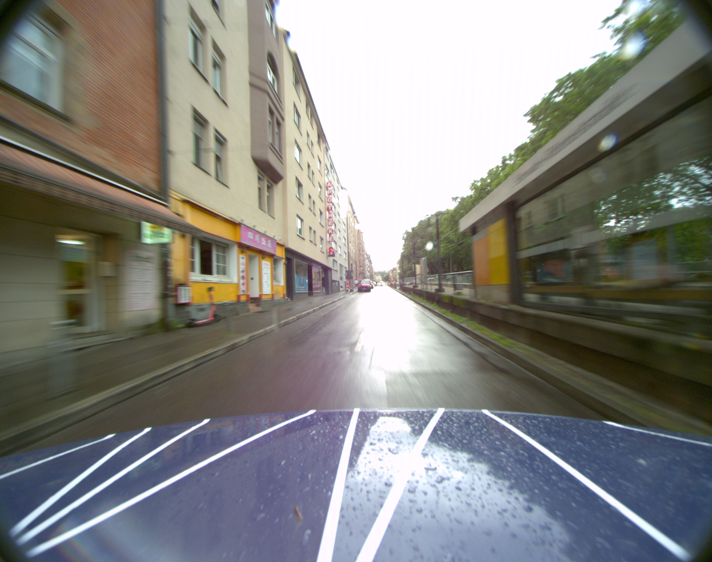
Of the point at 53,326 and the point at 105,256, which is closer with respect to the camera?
the point at 53,326

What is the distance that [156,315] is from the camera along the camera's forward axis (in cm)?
668

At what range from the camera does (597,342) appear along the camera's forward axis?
137 inches

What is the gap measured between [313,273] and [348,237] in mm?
24196

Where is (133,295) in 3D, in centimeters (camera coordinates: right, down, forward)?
(-545, 28, 610)

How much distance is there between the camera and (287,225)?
621 inches

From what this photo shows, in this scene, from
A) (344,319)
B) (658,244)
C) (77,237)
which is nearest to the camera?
(658,244)

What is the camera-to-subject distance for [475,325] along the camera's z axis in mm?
7750

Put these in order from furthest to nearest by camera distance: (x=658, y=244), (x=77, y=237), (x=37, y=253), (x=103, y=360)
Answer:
1. (x=77, y=237)
2. (x=103, y=360)
3. (x=37, y=253)
4. (x=658, y=244)

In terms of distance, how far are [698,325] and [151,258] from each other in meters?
9.77

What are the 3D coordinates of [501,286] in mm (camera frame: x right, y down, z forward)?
(3502, 68, 6074)

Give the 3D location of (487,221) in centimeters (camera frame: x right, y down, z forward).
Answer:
(336, -162, 648)

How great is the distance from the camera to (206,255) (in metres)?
11.3

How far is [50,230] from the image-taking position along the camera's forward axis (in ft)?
15.0

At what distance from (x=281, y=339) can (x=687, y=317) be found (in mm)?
7576

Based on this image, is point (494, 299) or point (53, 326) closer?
point (53, 326)

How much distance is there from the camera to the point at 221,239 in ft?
31.1

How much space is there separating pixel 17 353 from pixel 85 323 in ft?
5.37

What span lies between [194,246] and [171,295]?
224 centimetres

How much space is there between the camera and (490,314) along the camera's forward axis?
649 centimetres

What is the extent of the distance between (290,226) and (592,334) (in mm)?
15362

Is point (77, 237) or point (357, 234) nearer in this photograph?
point (77, 237)

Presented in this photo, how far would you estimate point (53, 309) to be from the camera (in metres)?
4.59
